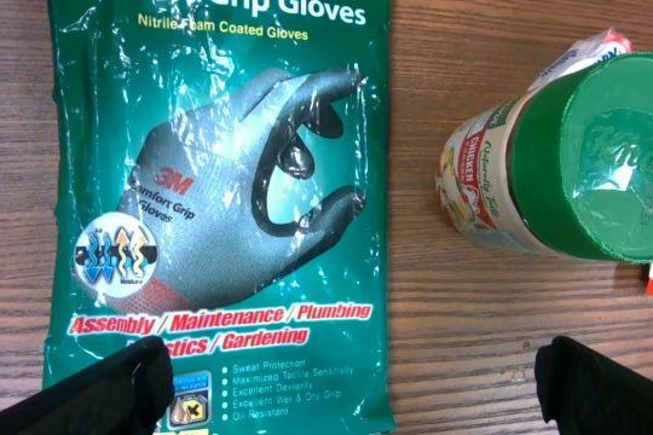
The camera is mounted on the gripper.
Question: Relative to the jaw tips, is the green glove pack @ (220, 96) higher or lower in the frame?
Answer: higher

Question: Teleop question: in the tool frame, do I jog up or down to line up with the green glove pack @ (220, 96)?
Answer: up

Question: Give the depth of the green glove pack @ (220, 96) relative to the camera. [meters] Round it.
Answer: 0.16 metres

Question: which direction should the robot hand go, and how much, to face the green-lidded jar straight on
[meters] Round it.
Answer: right by 0.07 metres, up by 0.03 metres

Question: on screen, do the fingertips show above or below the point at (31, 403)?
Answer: above

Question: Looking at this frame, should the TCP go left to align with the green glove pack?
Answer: yes

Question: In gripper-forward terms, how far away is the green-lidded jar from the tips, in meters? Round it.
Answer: 0.04 metres

